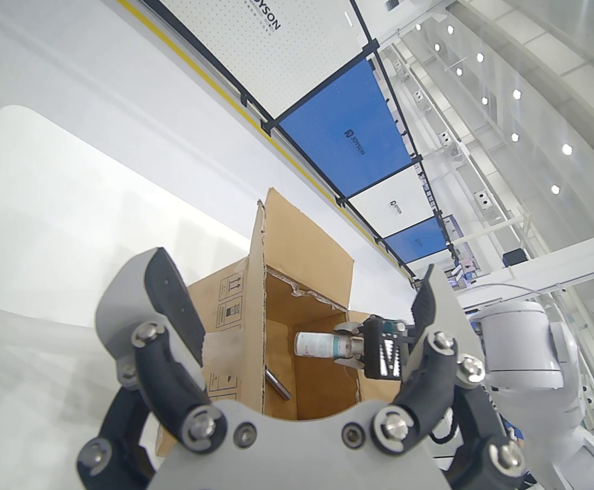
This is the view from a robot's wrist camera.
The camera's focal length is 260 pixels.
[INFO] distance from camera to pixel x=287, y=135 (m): 2.6
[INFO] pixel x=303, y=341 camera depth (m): 0.4
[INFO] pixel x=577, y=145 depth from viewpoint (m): 5.2
